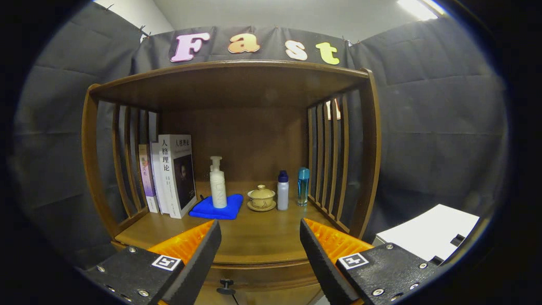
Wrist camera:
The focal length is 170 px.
the countertop at pixel (x=259, y=239) camera distance: 33.3 cm.
camera-to-pixel (x=354, y=117) distance: 100.8 cm.
depth at pixel (x=155, y=216): 37.6 cm.
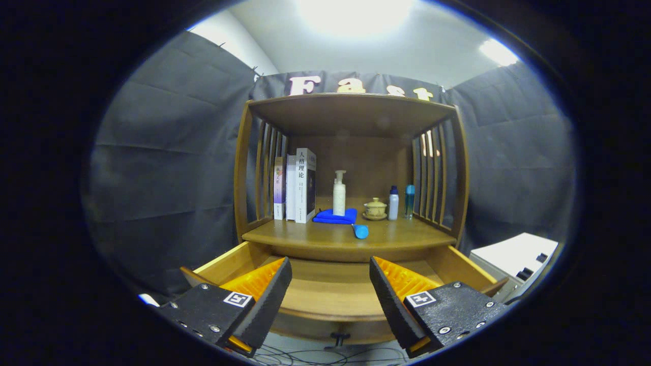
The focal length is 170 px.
pixel (x=421, y=210) camera distance: 54.1 cm.
camera-to-pixel (x=438, y=229) distance: 39.4 cm.
depth at the pulled-out wooden drawer at pixel (x=330, y=292): 29.6 cm.
